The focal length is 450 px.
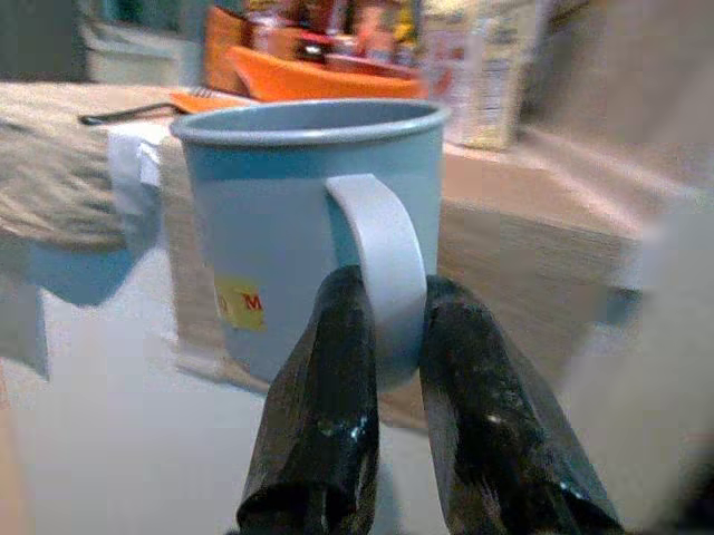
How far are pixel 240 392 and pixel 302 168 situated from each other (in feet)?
0.99

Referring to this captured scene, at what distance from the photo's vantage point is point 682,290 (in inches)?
10.50

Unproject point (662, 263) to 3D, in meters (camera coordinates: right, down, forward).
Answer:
(0.179, 0.002, 0.263)

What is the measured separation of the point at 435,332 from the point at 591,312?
246mm

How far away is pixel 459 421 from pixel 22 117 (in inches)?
13.96

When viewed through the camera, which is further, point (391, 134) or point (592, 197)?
point (592, 197)

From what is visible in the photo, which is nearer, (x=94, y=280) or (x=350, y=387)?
(x=350, y=387)

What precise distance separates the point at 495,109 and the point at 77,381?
0.54 m

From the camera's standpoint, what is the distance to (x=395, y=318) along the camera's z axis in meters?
0.08

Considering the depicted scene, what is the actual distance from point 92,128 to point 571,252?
0.31m

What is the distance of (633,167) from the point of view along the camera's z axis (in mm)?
346

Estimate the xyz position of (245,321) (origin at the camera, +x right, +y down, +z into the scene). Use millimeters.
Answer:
(-34, 19, 140)

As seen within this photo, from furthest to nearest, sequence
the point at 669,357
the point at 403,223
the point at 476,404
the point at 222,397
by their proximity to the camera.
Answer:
the point at 222,397 > the point at 669,357 > the point at 403,223 > the point at 476,404

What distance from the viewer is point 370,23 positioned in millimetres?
555

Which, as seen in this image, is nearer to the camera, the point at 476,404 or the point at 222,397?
the point at 476,404

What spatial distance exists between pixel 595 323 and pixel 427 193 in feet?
0.68

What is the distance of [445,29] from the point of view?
564mm

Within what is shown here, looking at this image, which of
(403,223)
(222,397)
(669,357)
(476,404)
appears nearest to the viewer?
(476,404)

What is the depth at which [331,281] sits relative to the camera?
92mm

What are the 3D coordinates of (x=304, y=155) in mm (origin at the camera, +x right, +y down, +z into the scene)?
(-12, -25, 106)

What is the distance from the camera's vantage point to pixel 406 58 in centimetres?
63.7

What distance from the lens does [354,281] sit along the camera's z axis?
87 mm

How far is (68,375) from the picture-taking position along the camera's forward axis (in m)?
0.40
